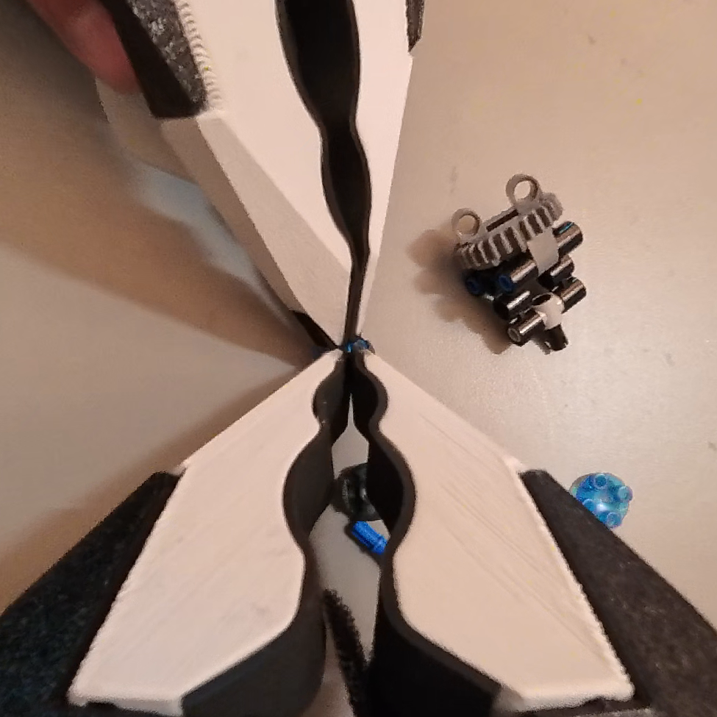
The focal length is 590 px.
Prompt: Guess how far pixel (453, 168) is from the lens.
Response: It's 18.0 cm away.

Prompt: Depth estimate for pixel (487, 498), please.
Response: Somewhere near 8.8 cm.

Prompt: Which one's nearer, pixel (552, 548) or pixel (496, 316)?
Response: Pixel (552, 548) is the nearer one.

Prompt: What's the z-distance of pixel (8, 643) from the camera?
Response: 6.6 cm, roughly.

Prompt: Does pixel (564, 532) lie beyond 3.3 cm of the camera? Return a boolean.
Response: True

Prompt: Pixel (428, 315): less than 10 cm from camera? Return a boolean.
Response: False

